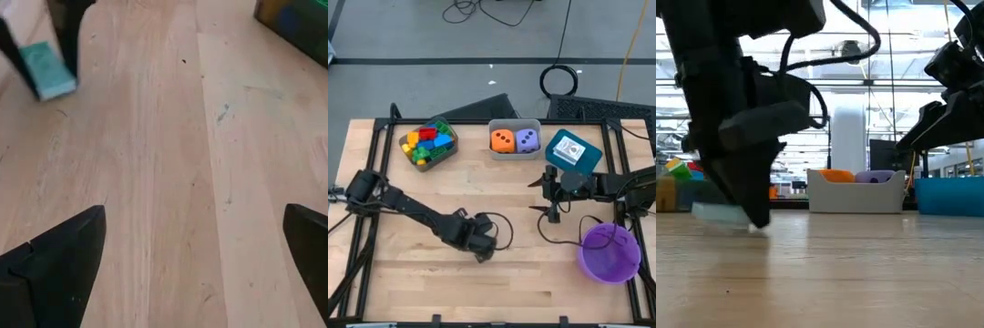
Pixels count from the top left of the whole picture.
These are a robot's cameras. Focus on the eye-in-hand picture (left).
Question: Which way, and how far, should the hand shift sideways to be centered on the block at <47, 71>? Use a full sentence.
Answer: With respect to the gripper tips, the lateral displacement of the block at <47, 71> is 10.9 cm to the left.

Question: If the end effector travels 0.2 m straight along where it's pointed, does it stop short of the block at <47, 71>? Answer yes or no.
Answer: no

